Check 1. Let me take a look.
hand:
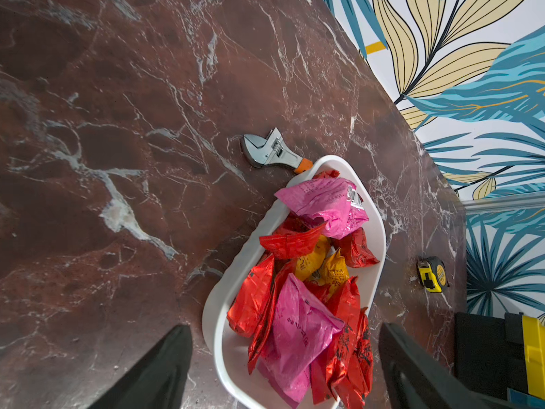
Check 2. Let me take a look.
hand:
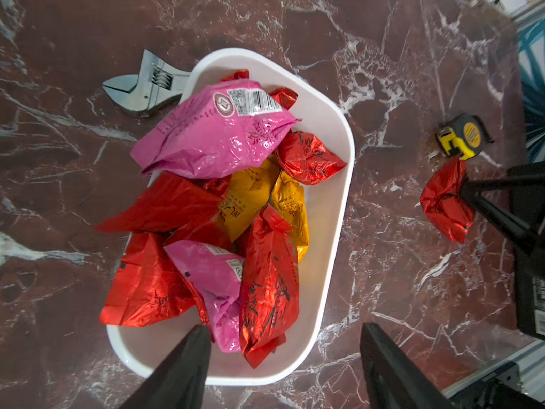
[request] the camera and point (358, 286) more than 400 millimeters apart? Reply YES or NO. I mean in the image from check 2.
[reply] NO
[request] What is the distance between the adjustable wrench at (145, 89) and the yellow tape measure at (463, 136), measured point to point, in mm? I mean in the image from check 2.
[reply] About 455 millimeters
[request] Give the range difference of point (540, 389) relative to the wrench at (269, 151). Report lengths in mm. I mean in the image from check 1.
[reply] About 149 millimeters
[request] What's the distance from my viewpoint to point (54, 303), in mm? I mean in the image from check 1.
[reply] About 167 millimeters
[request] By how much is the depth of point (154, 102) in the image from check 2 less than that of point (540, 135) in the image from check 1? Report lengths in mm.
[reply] 304 millimeters
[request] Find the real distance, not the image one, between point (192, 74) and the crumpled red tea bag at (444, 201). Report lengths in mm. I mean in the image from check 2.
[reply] About 257 millimeters
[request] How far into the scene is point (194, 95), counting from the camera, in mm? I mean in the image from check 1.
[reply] About 244 millimeters
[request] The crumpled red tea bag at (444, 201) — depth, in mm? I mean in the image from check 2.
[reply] About 224 millimeters
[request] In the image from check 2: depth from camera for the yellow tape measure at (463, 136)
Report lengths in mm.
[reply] About 361 millimeters
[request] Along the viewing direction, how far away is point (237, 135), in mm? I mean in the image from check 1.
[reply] About 268 millimeters
